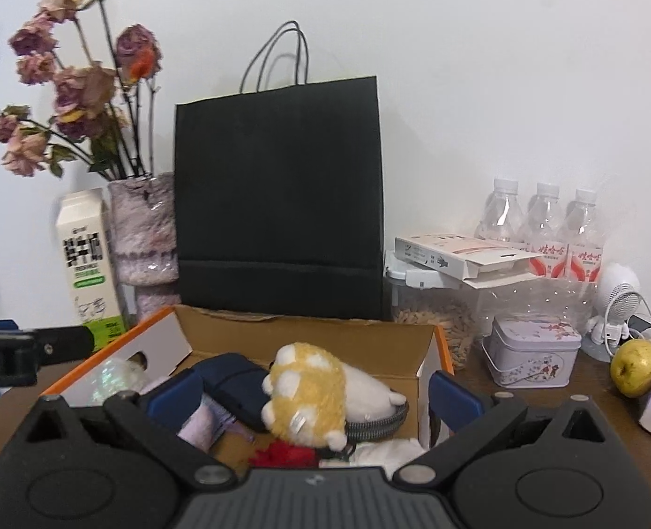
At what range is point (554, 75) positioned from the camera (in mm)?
354

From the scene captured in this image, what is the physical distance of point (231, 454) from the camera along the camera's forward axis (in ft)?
0.859

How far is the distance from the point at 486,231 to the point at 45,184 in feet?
2.846

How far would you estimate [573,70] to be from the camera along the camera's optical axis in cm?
34.2

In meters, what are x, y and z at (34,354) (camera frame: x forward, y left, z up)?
(0.112, 0.131, -0.037)

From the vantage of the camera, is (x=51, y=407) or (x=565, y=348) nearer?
(x=51, y=407)

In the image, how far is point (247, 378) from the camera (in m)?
0.324

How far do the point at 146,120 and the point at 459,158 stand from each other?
490 millimetres

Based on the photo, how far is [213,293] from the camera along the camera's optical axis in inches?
16.27

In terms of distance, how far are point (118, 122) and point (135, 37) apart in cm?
12.9

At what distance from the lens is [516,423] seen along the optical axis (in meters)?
0.072

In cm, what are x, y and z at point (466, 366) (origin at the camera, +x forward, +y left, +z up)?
(38.8, -17.2, -12.1)

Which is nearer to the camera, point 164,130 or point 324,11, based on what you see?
point 324,11

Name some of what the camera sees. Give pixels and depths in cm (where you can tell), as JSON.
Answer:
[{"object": "black paper bag", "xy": [280, 201], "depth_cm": 37.0}, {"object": "clear container", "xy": [439, 305]}, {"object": "yellow-green fruit", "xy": [637, 367]}, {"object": "dark blue case", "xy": [234, 381], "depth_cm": 31.5}, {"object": "open cardboard box", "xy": [306, 337]}, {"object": "tin", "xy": [534, 351], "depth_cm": 32.3}]

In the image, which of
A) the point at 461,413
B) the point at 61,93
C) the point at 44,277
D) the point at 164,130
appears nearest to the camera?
the point at 461,413

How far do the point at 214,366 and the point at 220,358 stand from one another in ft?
0.074

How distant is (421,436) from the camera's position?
0.274 metres

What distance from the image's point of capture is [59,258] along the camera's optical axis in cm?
62.4
